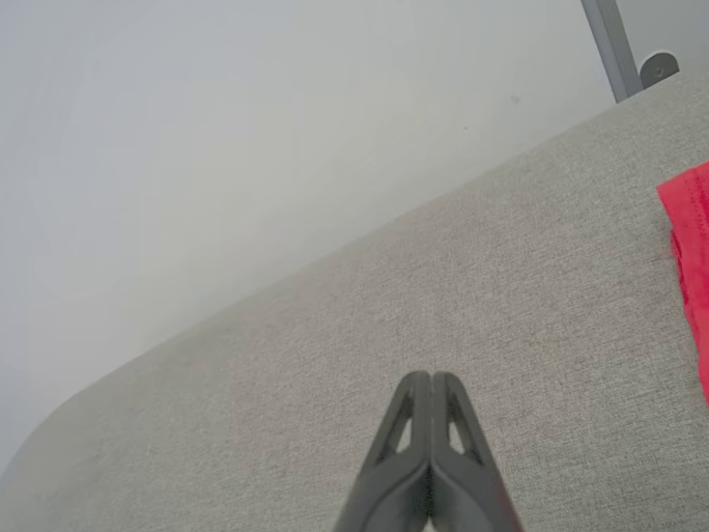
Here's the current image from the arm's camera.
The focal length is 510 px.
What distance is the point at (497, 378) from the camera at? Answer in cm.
24.5 centimeters
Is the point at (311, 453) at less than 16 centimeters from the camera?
no
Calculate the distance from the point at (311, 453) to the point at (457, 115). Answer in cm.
44.3 centimeters
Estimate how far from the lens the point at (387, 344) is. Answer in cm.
31.8 centimeters
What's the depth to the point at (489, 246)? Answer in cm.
32.4 centimeters
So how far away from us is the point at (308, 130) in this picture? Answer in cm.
61.7 centimeters
